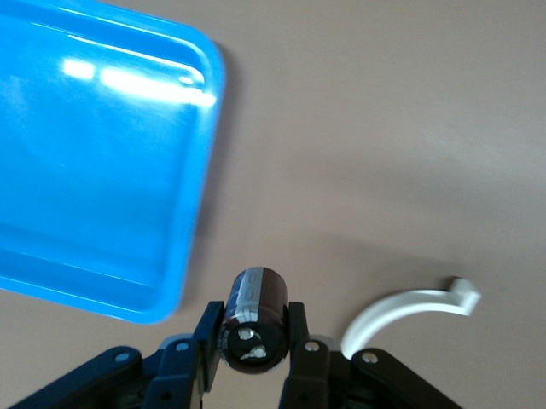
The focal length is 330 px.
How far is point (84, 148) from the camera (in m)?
0.302
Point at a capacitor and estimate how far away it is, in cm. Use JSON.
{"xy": [252, 334], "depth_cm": 12.9}
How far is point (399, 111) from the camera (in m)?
0.283
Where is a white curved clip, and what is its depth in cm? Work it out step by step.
Location: (461, 298)
Edges: (343, 337), (475, 288)
Apparent size = sqrt((475 - 343)^2 + (337 - 288)^2) = 141 px
True size: about 13.0 cm
Distance from the camera = focal length * true size / apparent size = 330 * 13.0 / 141 = 30.4 cm
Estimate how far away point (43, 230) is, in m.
0.322
